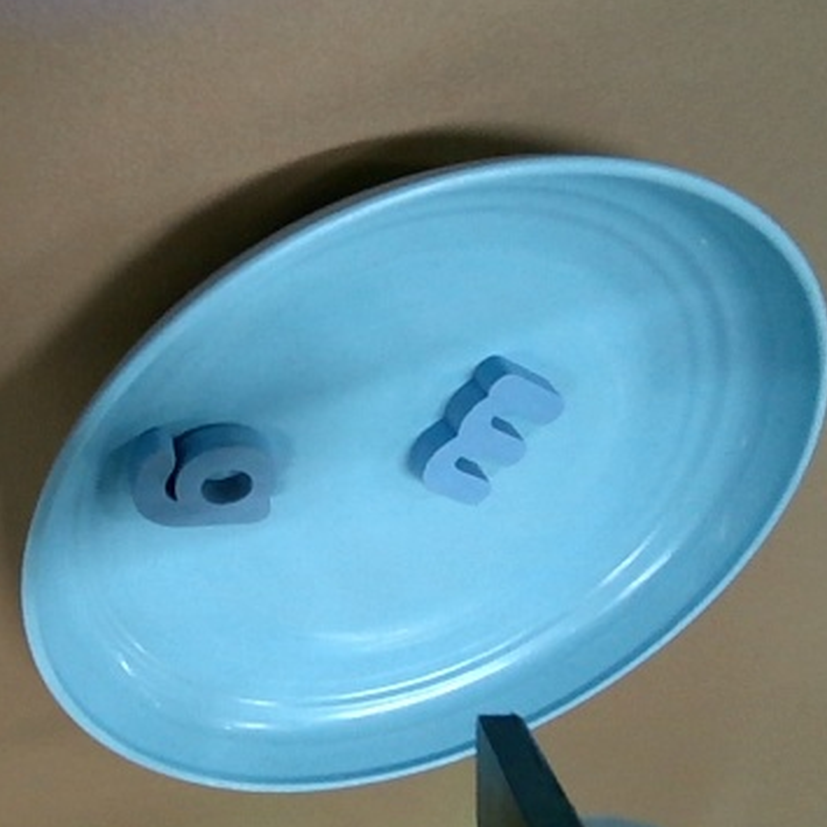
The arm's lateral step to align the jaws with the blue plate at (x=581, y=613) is 10.0 cm to the right.
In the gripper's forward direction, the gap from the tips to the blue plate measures 9.9 cm.
